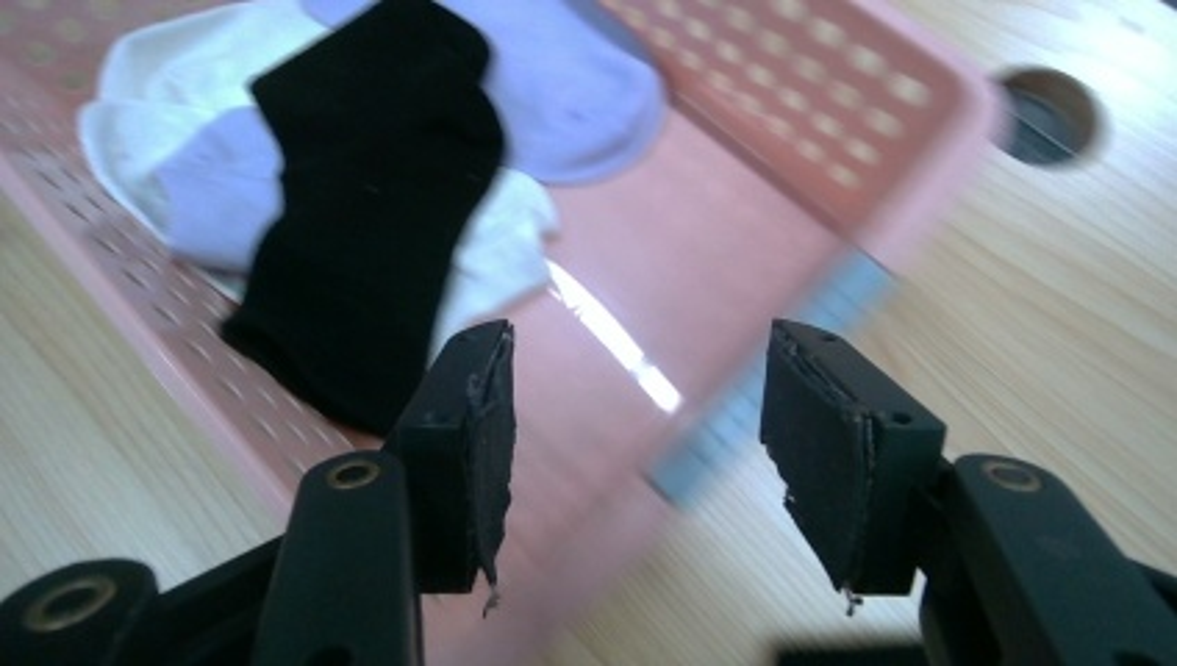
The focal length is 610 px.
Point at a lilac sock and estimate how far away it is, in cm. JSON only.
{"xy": [573, 90], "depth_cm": 25.4}
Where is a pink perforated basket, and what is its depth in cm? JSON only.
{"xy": [831, 126], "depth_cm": 20.9}
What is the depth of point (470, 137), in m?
0.240
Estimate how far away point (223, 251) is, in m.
0.214
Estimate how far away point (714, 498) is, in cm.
21.6
